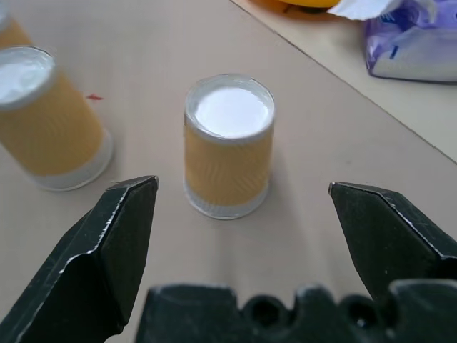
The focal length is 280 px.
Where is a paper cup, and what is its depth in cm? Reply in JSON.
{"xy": [229, 118], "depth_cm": 16.5}
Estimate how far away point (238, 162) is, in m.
0.171
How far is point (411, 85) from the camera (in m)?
0.304
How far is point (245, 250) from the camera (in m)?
0.200
